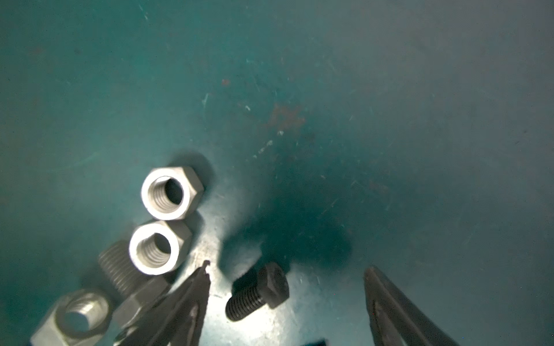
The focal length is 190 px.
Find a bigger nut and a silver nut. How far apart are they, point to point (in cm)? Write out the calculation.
Bigger nut: pixel (87, 303), depth ≈ 10.0 cm
Silver nut: pixel (162, 208), depth ≈ 9.6 cm
Difference across the image ≈ 6.2 cm
Depth difference = 10.0 - 9.6 = 0.4 cm
Distance = √(difference across the image² + depth difference²) = √(6.2² + 0.4²) = 6.2 cm
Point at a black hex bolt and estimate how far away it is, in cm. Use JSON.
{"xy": [270, 291], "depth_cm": 9.2}
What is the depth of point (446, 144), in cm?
11.0
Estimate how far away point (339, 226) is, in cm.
11.0
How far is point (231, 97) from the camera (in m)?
0.106
